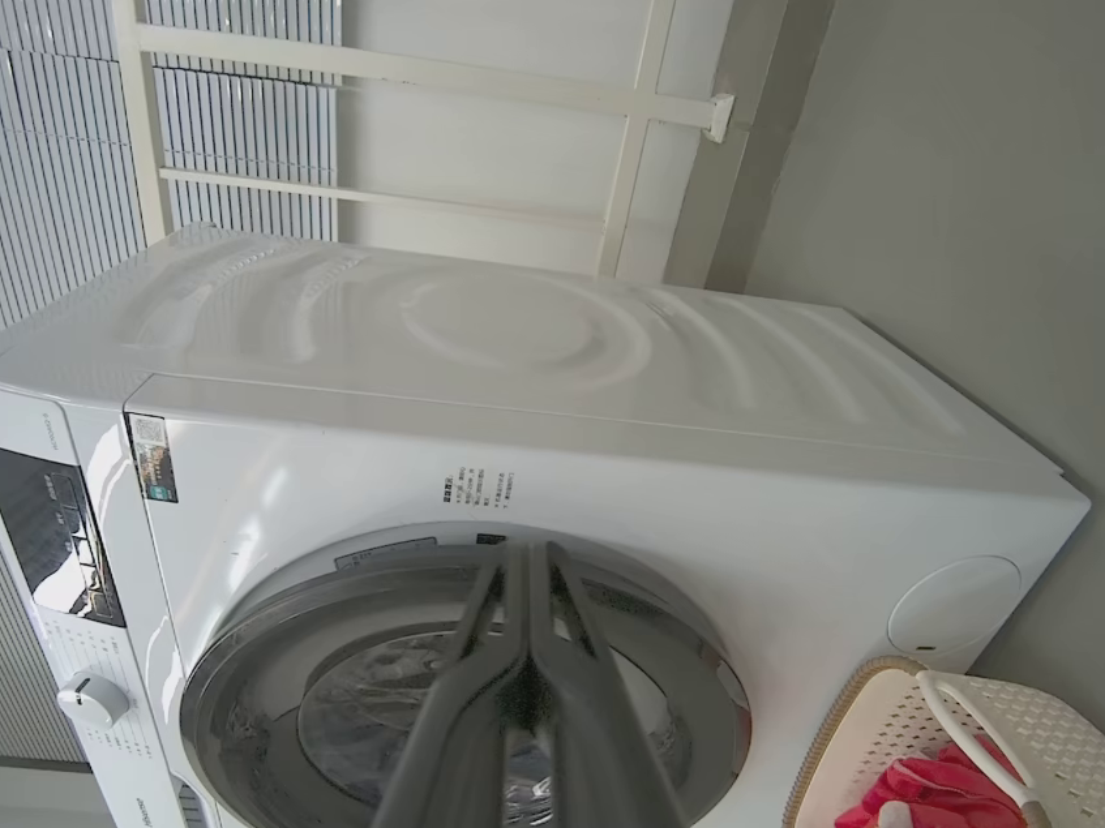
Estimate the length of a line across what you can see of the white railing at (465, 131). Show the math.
Actual size ≈ 97.8 cm
Edge pixels: (131, 131), (724, 131)
Size in the image = 724 − 131 = 593 px
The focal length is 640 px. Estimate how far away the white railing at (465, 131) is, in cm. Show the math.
Distance from the camera = focal length × actual size ÷ size in the image = 640 × 97.8 ÷ 593 = 105.6 cm
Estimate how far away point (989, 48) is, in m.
0.578
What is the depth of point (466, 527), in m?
0.444
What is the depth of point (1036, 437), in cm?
50.8
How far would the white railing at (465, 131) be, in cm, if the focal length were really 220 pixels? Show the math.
Distance from the camera = focal length × actual size ÷ size in the image = 220 × 97.8 ÷ 593 = 36.3 cm
